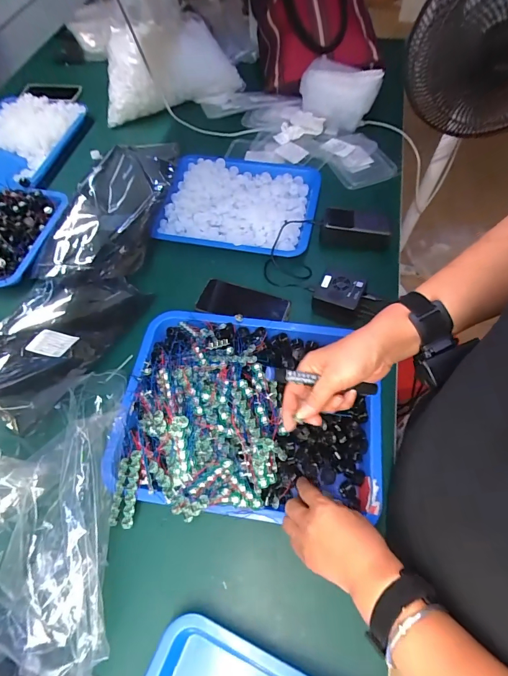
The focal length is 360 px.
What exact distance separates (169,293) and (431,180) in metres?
0.760

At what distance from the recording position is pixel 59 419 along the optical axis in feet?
1.680

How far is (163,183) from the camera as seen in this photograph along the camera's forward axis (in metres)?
0.713

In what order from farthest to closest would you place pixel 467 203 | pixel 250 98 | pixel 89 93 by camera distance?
pixel 467 203 > pixel 89 93 > pixel 250 98

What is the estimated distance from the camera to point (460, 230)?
4.804ft

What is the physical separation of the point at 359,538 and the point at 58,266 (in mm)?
674

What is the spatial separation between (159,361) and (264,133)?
2.012ft

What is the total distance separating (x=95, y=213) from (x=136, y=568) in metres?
0.644

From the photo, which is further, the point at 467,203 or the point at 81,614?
the point at 467,203

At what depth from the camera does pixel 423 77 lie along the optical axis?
0.659 m

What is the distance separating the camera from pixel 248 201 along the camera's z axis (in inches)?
29.00

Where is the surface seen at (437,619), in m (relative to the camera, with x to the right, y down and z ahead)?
(0.145, 0.223, 0.283)

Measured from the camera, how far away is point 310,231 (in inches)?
27.54

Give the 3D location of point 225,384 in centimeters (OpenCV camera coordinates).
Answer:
(-3.9, 6.4, 49.4)

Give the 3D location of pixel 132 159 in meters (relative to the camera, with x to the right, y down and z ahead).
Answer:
(-0.249, -0.367, 0.734)

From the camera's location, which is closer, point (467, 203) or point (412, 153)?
point (412, 153)

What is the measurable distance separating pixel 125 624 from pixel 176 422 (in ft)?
0.819

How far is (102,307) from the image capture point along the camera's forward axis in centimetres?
65.0

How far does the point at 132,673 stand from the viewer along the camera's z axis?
417 millimetres

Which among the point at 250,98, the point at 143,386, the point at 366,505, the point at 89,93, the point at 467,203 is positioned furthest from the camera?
the point at 467,203

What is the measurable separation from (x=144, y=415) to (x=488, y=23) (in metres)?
0.866

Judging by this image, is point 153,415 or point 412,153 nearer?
point 153,415

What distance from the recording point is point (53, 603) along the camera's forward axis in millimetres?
390
